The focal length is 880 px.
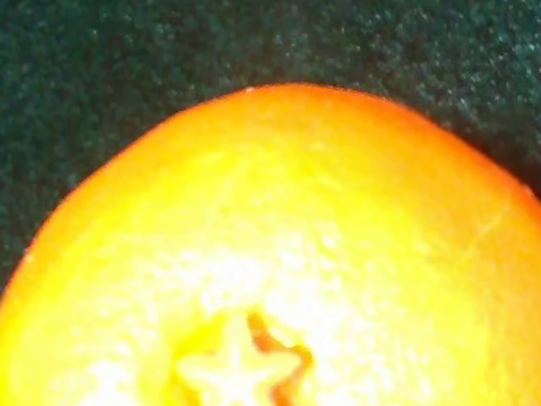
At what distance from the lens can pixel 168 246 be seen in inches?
3.55

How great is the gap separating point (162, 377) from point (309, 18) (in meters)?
0.083

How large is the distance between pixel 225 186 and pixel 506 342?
3.2 cm

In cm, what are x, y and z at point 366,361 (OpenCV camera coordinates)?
(0.9, 1.5, 8.5)

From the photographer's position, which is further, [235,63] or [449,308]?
[235,63]

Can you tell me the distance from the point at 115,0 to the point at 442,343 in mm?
97

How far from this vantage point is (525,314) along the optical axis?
0.293 ft

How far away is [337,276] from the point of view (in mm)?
87

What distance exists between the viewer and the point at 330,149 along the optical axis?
9.3 centimetres

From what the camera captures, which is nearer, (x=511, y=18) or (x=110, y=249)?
(x=110, y=249)

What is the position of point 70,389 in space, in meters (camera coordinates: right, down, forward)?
(-0.020, 0.018, 0.088)

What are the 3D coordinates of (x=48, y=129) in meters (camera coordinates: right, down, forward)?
(-0.039, -0.013, 0.155)

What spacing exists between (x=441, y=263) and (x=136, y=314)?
0.100 feet

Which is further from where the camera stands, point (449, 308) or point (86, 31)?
point (86, 31)

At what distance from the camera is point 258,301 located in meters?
0.088

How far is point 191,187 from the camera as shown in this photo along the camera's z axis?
9.3cm

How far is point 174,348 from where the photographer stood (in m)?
0.087

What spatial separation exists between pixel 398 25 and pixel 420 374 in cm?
8.0

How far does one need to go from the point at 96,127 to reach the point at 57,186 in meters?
0.012

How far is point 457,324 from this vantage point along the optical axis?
0.282ft

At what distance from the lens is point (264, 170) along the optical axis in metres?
0.092
